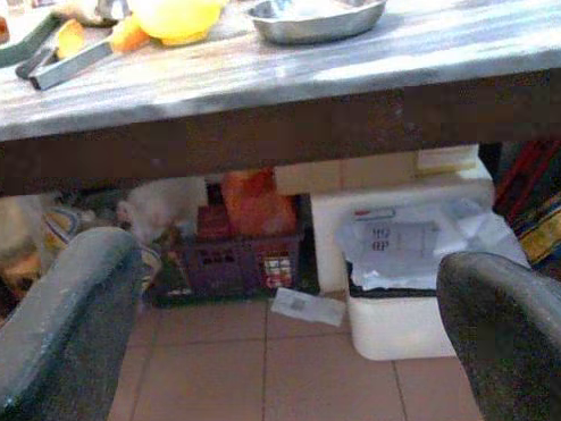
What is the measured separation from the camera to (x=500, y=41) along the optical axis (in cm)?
40.4

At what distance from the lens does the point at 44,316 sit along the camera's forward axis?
0.065 m

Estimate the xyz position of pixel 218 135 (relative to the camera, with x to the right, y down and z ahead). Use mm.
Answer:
(-58, -70, 435)

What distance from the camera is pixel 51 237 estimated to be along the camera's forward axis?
953mm

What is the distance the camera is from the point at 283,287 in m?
1.188

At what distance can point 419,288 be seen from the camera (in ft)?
2.758

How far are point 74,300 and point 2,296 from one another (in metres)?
1.266

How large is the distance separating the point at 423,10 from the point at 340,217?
560 mm

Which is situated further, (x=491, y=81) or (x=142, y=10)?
(x=142, y=10)

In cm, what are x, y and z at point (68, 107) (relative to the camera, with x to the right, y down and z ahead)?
(-19.3, -9.4, 41.7)

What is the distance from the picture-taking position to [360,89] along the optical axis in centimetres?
38.9

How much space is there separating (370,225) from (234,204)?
0.323 metres

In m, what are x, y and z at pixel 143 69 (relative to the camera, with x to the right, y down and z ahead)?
(-0.145, -0.148, 0.489)

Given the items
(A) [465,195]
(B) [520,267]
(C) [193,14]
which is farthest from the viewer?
(A) [465,195]

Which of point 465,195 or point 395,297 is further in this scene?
point 465,195

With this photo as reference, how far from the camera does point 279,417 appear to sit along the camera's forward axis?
92.4 cm

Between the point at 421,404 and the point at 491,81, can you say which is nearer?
the point at 491,81

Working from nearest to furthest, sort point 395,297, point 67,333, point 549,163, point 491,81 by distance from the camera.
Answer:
1. point 67,333
2. point 491,81
3. point 395,297
4. point 549,163

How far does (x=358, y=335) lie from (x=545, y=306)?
937 mm

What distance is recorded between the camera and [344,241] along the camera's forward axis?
3.069ft

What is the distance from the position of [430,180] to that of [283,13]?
0.602m

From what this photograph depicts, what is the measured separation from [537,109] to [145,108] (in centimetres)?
34.7

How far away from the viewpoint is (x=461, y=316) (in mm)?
95
